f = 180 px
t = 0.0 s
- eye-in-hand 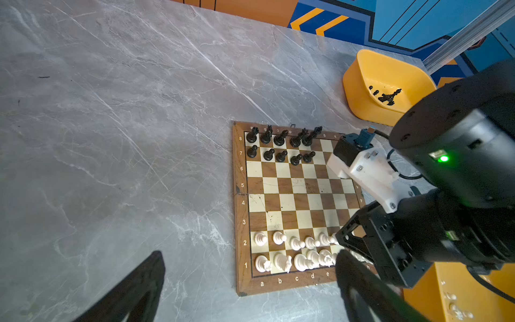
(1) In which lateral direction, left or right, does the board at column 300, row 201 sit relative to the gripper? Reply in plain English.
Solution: Right for the board at column 300, row 201.
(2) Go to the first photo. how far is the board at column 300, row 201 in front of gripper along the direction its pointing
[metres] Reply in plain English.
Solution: 0.173 m.
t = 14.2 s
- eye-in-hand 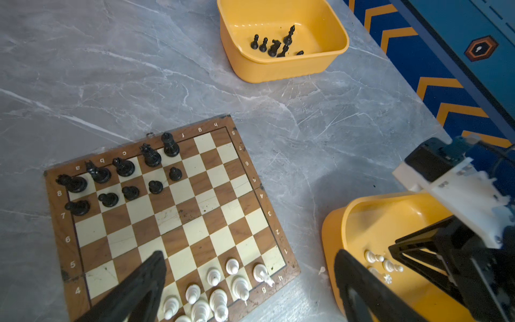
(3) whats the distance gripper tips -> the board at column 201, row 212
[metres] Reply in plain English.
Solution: Looks like 0.157 m.
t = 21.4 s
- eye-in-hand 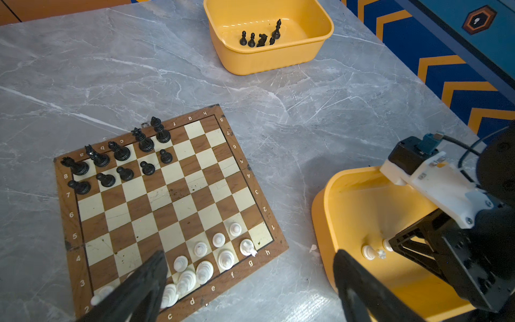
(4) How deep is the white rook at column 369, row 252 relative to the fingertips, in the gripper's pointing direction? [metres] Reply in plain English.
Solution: 0.111 m in the pointing direction.
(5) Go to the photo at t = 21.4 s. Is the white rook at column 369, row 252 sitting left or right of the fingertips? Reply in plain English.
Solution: Looks like right.
